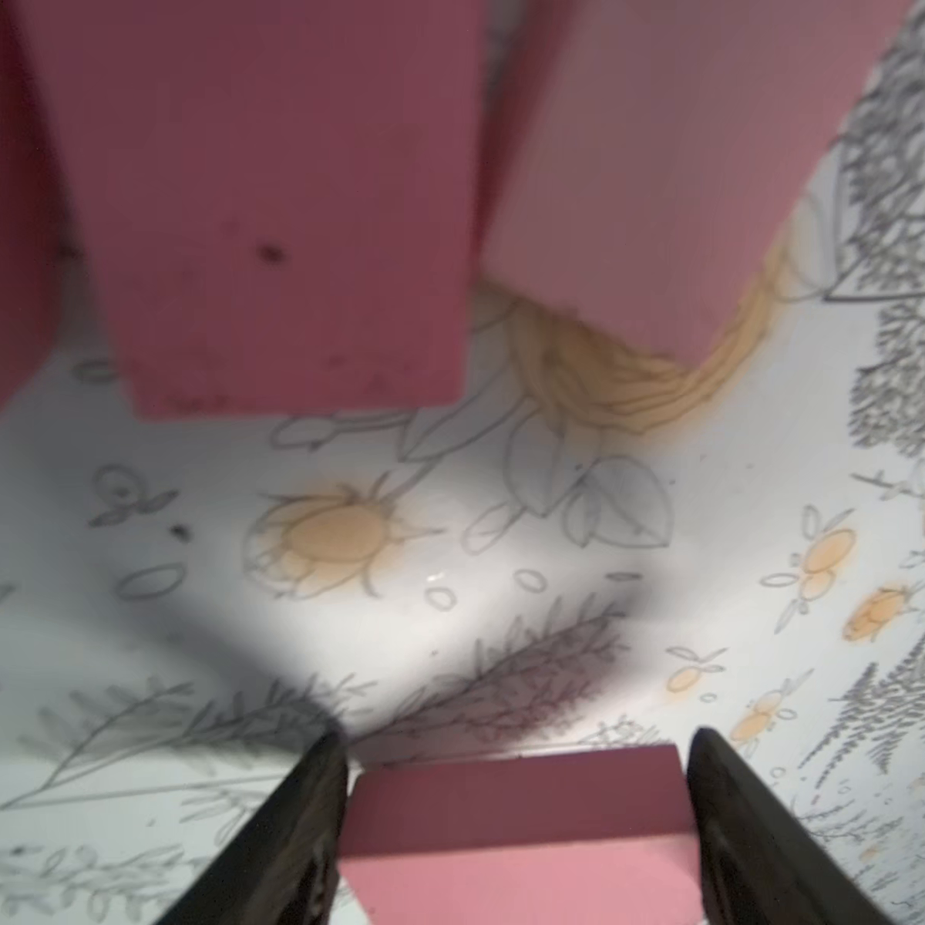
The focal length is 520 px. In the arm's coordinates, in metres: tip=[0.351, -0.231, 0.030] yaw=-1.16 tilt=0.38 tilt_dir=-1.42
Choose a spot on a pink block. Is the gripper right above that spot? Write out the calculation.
Pink block: at (551, 839)
Going straight down, the gripper lands at: (510, 753)
Error right in the picture ≈ 0.001 m
Error up in the picture ≈ -0.002 m
Picture right, in the arm's axes = (cos(yaw), sin(yaw)) = (cos(-1.16), sin(-1.16)) = (0.399, -0.917)
Picture up, in the arm's axes = (-sin(yaw), cos(yaw)) = (0.917, 0.399)
Move = error right · picture right + error up · picture up = 0.001 · (0.399, -0.917) + (-0.002) · (0.917, 0.399) = (-0.001, -0.002) m
New position = tip + move = (0.351, -0.231) + (-0.001, -0.002) = (0.350, -0.233) m
Length of the move = √((-0.001)² + (-0.002)²) = 0.002 m
Lined up (within 0.02 m)? 0.002 < 0.02, so yes
